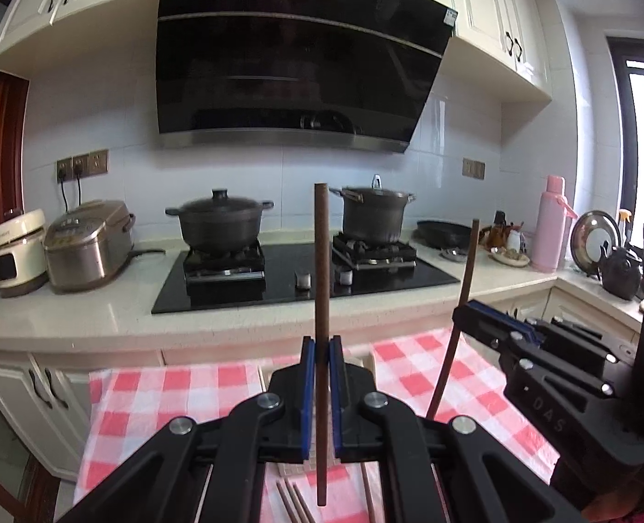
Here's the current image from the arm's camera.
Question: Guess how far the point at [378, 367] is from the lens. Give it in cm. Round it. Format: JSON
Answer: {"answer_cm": 54}

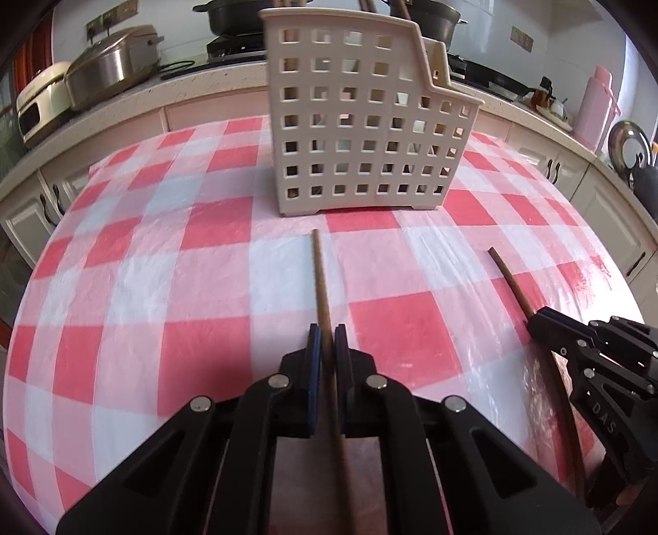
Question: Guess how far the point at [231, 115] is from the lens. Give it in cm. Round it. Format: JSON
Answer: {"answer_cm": 34}

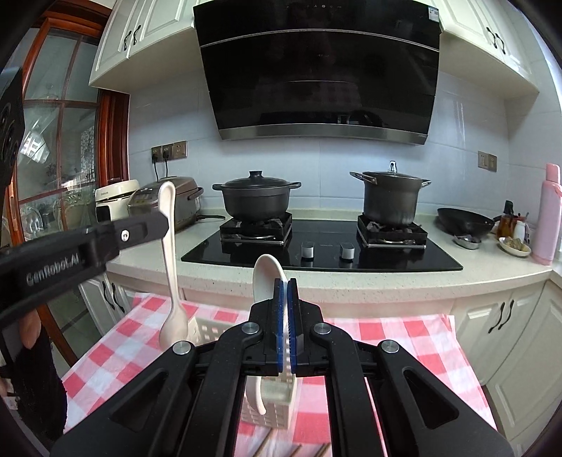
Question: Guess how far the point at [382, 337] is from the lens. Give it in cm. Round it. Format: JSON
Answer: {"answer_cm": 39}

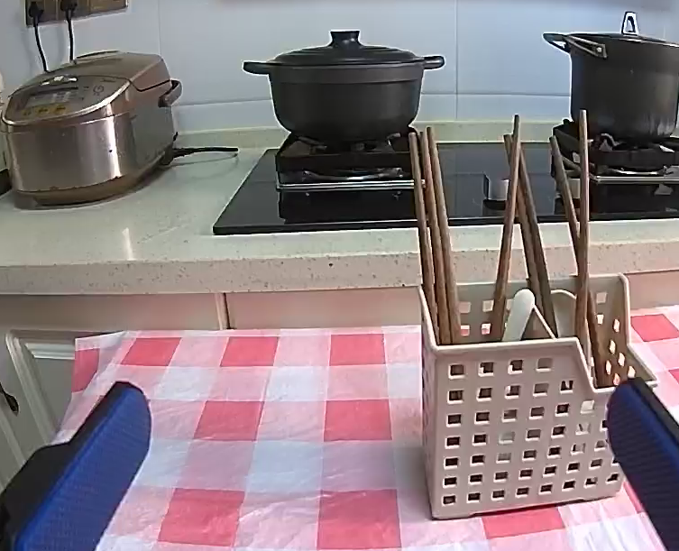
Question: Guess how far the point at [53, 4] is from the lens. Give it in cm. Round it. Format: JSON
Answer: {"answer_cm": 98}

